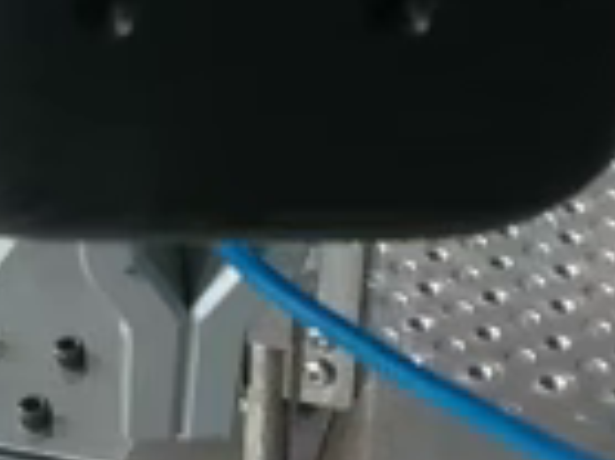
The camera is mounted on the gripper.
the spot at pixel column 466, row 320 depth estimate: 43.0cm
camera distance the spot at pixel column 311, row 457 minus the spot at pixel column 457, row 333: -5.5cm
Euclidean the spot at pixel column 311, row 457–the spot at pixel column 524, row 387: 7.2cm
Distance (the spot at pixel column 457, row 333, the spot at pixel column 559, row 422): 4.7cm
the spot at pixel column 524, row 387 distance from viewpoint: 40.3cm
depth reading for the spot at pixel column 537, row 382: 40.5cm
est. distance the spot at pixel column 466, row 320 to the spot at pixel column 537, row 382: 3.4cm
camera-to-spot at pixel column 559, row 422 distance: 38.9cm
